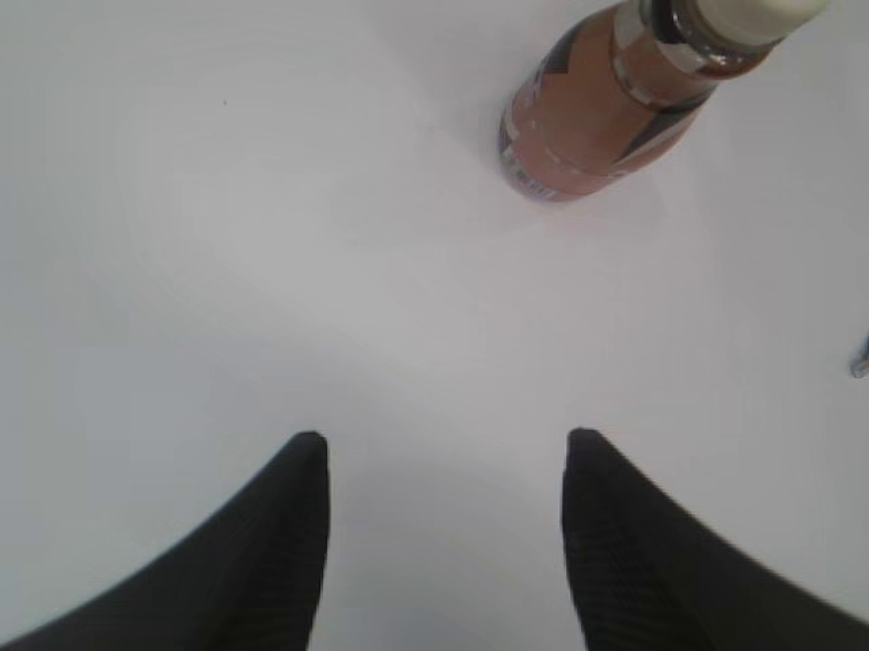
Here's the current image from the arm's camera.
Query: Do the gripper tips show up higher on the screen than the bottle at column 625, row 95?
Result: no
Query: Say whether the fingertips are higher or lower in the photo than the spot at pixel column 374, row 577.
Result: higher
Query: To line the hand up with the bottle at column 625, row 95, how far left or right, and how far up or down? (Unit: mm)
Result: right: 56, then up: 59
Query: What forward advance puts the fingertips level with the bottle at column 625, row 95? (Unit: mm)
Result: 115
